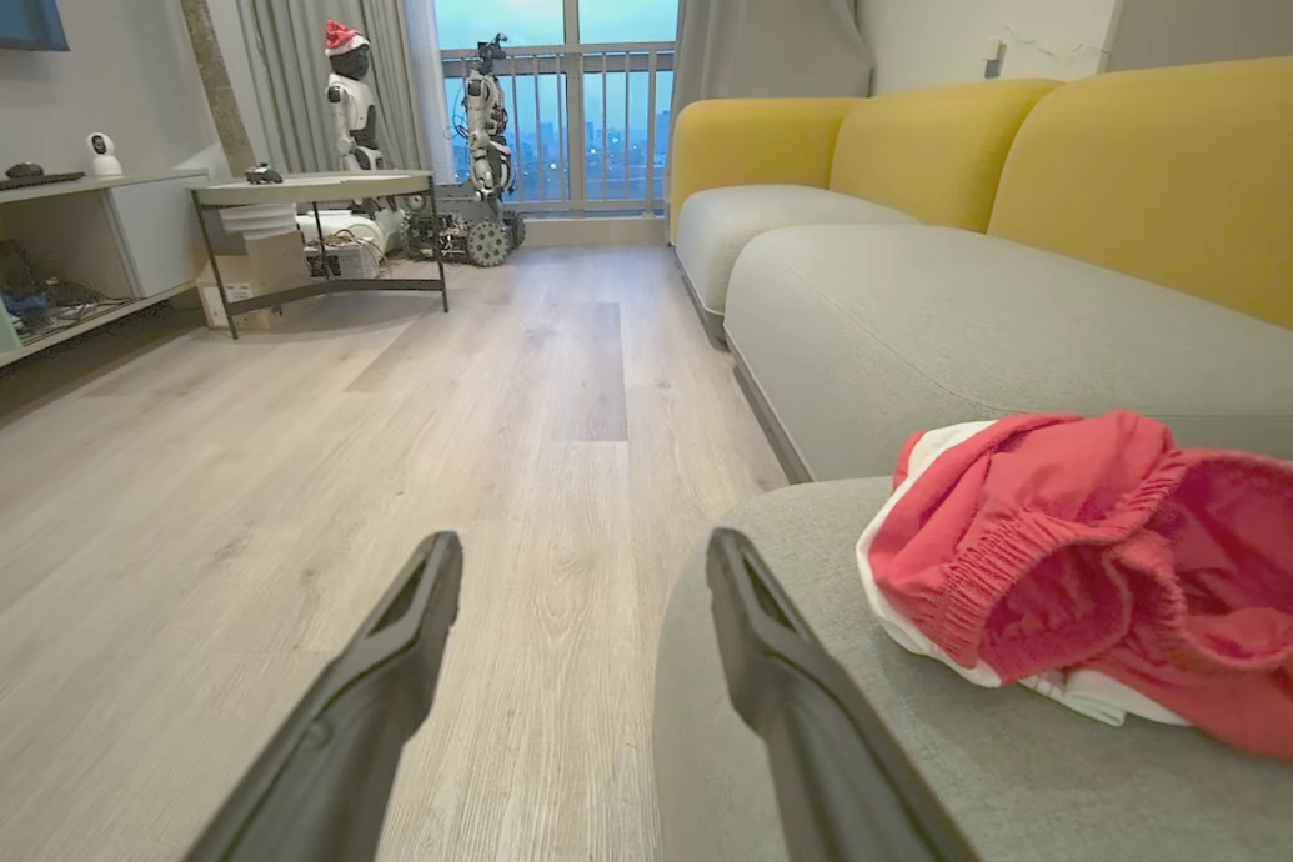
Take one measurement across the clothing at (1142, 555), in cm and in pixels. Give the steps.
Real size ≈ 11.2 cm
Edges: (1095, 716), (1174, 447)
Size in the image = √((1174 − 1095)² + (716 − 447)²) = 280 px
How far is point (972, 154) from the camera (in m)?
1.530
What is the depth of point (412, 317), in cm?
227.9
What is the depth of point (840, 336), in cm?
88.6
